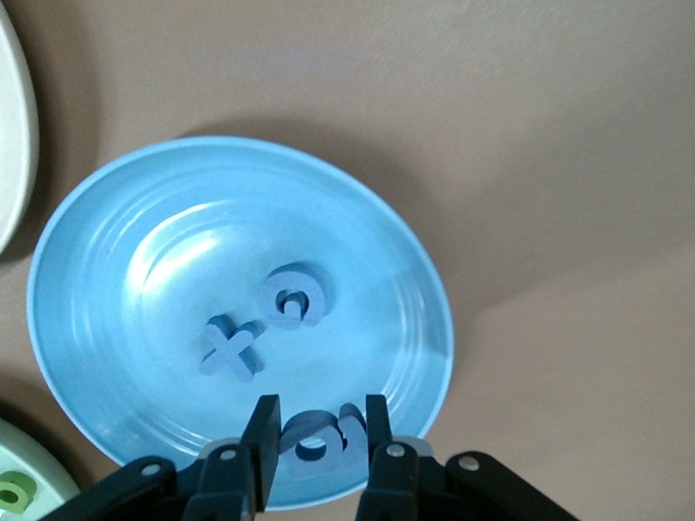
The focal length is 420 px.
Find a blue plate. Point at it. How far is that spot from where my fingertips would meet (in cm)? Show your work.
Where the fingertips would meet: pixel (322, 415), depth ≈ 16.4 cm
Blue plate: pixel (167, 241), depth ≈ 19.6 cm
Forward = object depth − fingertip depth = 19.6 − 16.4 = 3.2 cm
Right of the fingertips ≈ -7.5 cm
Down from the fingertips ≈ -6.9 cm
Straight-line distance = √(forward² + right² + down²) = √(3.2² + (-7.5)² + (-6.9)²) = 10.7 cm
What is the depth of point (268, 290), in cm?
19.5
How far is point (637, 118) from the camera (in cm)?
17.8
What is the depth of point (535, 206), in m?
0.192
